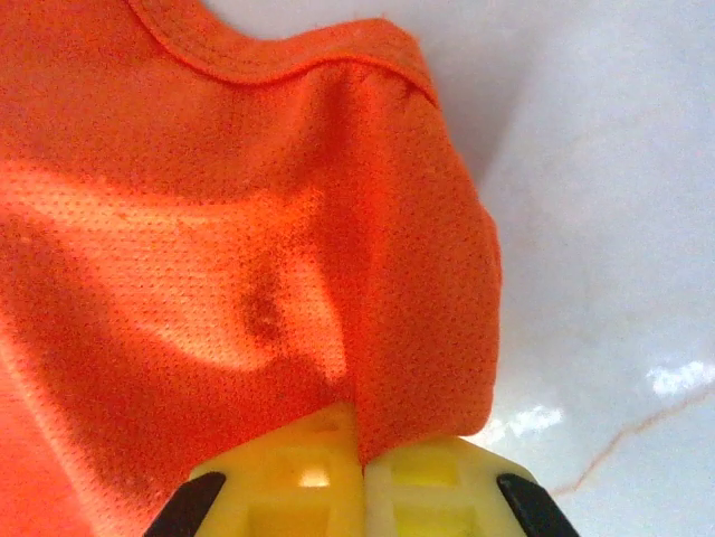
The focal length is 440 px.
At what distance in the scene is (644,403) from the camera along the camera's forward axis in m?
0.091

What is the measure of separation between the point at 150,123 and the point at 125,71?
14 millimetres

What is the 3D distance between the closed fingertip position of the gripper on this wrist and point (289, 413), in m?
0.016

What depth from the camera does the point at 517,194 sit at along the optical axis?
0.086 meters

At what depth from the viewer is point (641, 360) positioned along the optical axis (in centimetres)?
8.9

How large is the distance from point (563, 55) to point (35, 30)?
0.332 ft

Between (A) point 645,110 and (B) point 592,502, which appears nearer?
(A) point 645,110

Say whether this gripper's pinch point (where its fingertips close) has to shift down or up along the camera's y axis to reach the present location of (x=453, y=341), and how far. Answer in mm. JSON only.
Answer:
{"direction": "up", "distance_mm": 21}

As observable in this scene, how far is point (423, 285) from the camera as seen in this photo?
0.077 metres

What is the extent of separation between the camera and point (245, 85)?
8.5 cm

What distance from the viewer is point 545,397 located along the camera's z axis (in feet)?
0.318

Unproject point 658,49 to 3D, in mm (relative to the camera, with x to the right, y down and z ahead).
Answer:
(51, -37, 73)

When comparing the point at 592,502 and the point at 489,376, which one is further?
the point at 592,502

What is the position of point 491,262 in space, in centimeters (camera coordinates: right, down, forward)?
(2.4, -0.1, 7.9)

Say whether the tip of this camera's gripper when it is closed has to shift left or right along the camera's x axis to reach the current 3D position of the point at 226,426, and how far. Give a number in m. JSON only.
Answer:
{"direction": "left", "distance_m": 0.030}

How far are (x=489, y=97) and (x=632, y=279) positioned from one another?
4.5 centimetres

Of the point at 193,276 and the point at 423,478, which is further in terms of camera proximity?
the point at 193,276

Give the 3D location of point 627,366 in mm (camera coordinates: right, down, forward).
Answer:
(56, 20, 90)

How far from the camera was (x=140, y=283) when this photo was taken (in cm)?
9.0

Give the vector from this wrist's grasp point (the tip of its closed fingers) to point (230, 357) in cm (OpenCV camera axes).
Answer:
(-2.8, -1.5, 0.0)

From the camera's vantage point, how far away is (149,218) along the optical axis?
8.3cm

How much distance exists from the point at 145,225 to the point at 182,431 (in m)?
0.048

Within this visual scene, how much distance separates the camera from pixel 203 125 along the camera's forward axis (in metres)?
0.084

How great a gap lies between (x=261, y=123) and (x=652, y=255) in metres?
0.079

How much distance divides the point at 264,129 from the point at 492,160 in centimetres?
4.4
